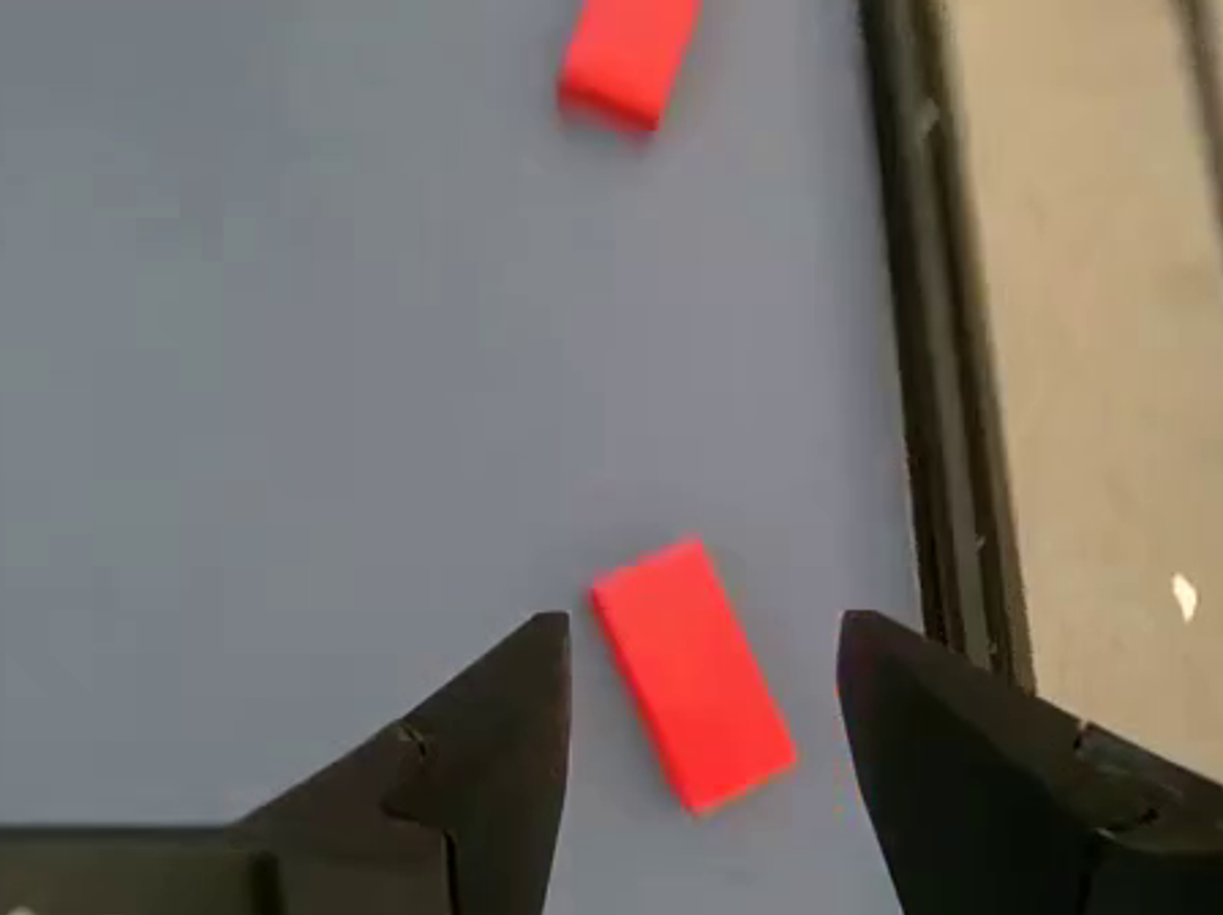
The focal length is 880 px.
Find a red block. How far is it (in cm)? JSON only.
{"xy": [674, 627], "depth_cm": 20.7}
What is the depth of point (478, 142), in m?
0.239
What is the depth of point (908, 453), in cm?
24.5
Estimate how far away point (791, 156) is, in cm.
25.9
